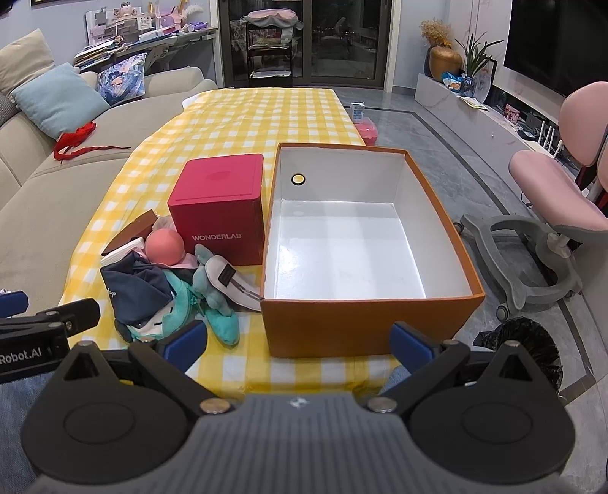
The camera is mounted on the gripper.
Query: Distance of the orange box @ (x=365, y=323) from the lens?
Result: 24.7 cm
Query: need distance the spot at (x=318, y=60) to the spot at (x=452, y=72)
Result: 134.0 cm
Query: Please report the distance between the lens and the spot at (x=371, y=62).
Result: 240.9 cm
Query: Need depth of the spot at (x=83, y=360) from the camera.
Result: 7.0 cm
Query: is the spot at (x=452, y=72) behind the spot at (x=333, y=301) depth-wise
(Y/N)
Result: Y
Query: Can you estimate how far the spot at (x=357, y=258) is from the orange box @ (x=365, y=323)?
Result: 16.9 cm
